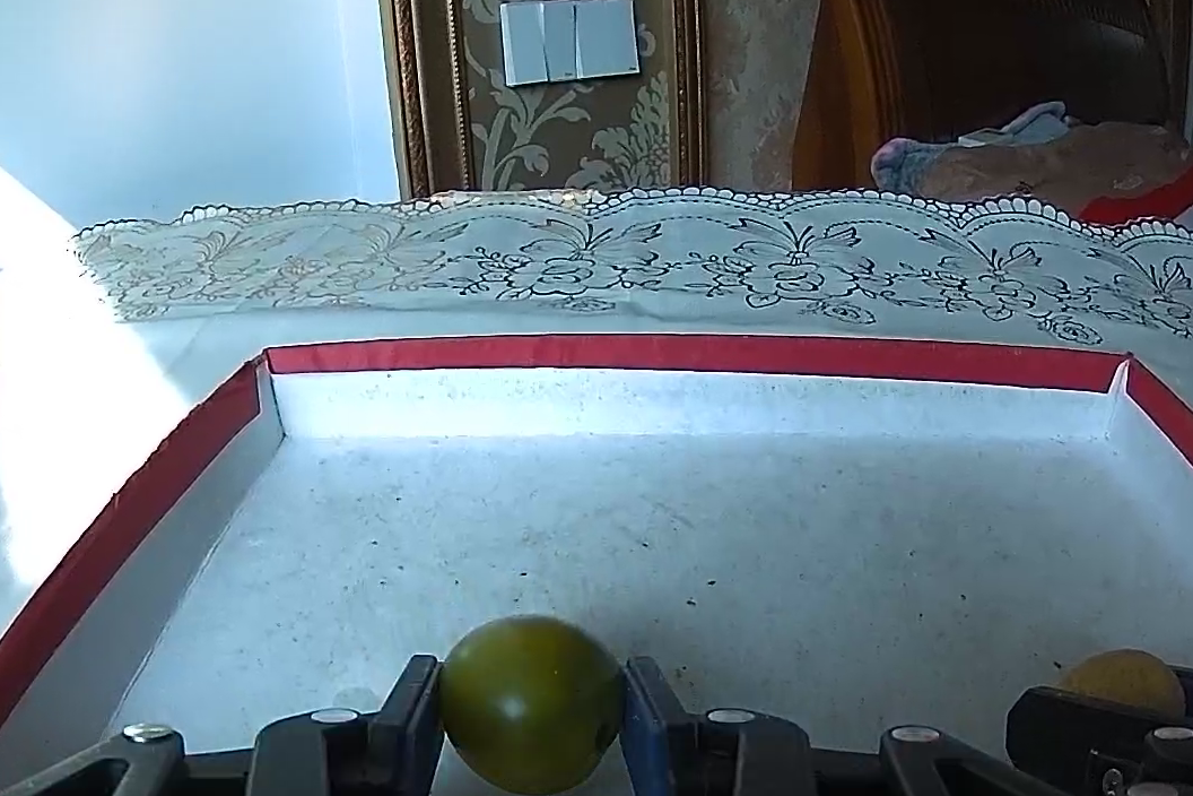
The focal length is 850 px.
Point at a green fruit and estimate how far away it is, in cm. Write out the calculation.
Pixel: (530, 692)
Edge pixels: (531, 615), (531, 794)
Size in the image = 794 - 615 = 179 px
Real size ≈ 3.1 cm
Depth = focal length · real size / size in the image = 850 · 3.1 / 179 = 14.7 cm
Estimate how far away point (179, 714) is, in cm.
18.7
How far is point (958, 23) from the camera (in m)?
1.103
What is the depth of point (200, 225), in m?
0.579
